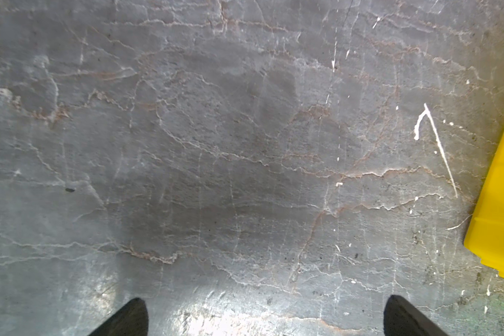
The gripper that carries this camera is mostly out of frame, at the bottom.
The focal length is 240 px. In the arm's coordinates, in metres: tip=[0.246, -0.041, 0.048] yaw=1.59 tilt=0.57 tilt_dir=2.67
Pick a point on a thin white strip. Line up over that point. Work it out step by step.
Thin white strip: at (439, 145)
Going straight down, the gripper lands at: (242, 281)
Gap right in the picture ≈ 0.143 m
Gap up in the picture ≈ 0.076 m
Picture right, in the arm's axes = (cos(yaw), sin(yaw)) = (cos(1.59), sin(1.59)) = (-0.019, 1.000)
Picture up, in the arm's axes = (-sin(yaw), cos(yaw)) = (-1.000, -0.019)
Move = gap right × picture right + gap up × picture up = 0.143 × (-0.019, 1.000) + 0.076 × (-1.000, -0.019) = (-0.079, 0.142) m
New position = tip + move = (0.246, -0.041) + (-0.079, 0.142) = (0.167, 0.101) m
Distance to move = √((-0.079)² + 0.142²) = 0.162 m
Lined up already (within 0.02 m)? 0.162 ≥ 0.02, so no
